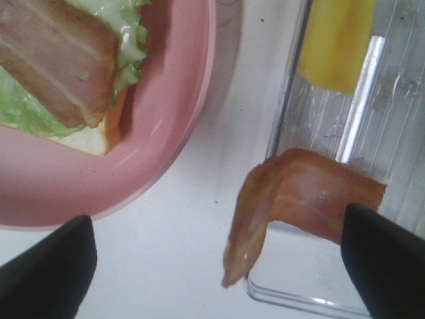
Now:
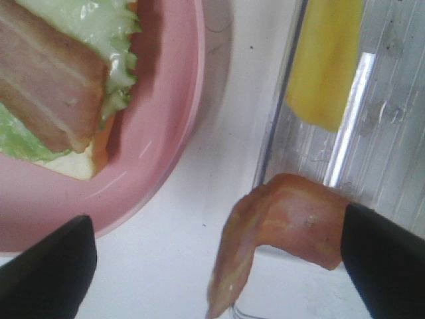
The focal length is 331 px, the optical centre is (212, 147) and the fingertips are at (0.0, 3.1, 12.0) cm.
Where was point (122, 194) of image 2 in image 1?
[135, 171]
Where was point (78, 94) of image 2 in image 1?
[90, 69]
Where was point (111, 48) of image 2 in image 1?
[122, 21]
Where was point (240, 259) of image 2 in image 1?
[254, 228]
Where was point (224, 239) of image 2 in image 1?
[239, 206]
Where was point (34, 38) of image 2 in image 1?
[45, 12]
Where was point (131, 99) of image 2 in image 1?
[143, 74]
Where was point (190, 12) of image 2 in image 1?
out of view
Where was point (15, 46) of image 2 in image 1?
[26, 21]
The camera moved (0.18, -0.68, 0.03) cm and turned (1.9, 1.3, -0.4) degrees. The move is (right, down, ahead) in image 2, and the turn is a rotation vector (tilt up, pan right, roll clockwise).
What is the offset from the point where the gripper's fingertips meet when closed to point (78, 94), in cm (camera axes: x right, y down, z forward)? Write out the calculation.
In image 1: (90, 69)
Lens distortion: small
Corrected for the turn = (90, 69) rotated by (-1.9, -1.3, 0.4) degrees = (83, 79)
Parallax in y = 79 - 94 = -15 px
Pixels from centre = 79 - 147 = -68 px
Depth = (focal length * move down - pixels from centre * move ahead) / parallax = (331 * (-0.68) - (-68) * 0.03) / (-15) = (-225.08 - (-2.04)) / (-15) = -223.04 / (-15) = 14.9 cm
Right of the camera = (x - centre x) * depth / focal length = (78 - 212) * 14.9 / 331 = -6.0 cm
Down from the camera = (y - centre y) * depth / focal length = (94 - 147) * 14.9 / 331 = -2.4 cm
From the fingertips = (right, down, depth) - fingertips = (-6.0, -2.4, 14.9) - (0.0, 3.1, 12.0) = (-6.0, -5.5, 2.9) cm
Between the fingers? no
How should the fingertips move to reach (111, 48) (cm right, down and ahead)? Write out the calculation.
In image 1: (122, 21)
Lens distortion: small
Corrected for the turn = (122, 21) rotated by (-1.9, -1.3, 0.4) degrees = (116, 32)
Parallax in y = 32 - 48 = -16 px
Pixels from centre = 32 - 147 = -115 px
Depth = (focal length * move down - pixels from centre * move ahead) / parallax = (331 * (-0.68) - (-115) * 0.03) / (-16) = (-225.08 - (-3.45)) / (-16) = -221.63 / (-16) = 13.9 cm
Right of the camera = (x - centre x) * depth / focal length = (111 - 212) * 13.9 / 331 = -4.2 cm
Down from the camera = (y - centre y) * depth / focal length = (48 - 147) * 13.9 / 331 = -4.2 cm
From the fingertips = (right, down, depth) - fingertips = (-4.2, -4.2, 13.9) - (0.0, 3.1, 12.0) = (-4.2, -7.3, 1.9) cm
Between the fingers? no
